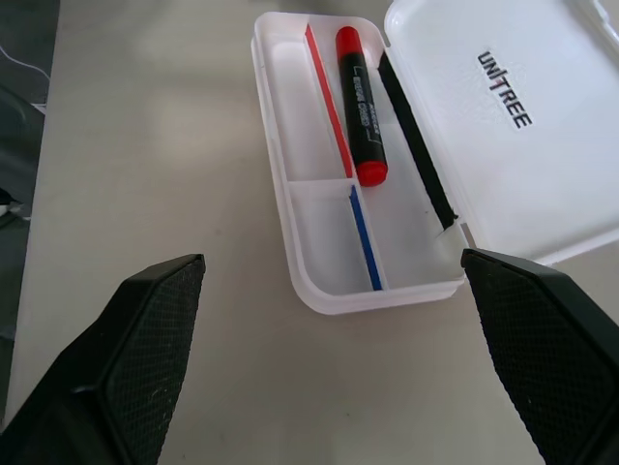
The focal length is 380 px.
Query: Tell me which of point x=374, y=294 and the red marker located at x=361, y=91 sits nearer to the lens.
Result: Point x=374, y=294.
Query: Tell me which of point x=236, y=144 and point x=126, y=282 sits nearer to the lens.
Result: Point x=126, y=282.
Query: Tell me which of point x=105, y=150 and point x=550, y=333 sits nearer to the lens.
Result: Point x=550, y=333.
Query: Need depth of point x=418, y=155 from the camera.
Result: 8.6 inches.
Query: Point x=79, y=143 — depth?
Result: 7.9 inches.
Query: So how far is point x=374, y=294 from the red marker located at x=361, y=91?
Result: 4.8 inches.
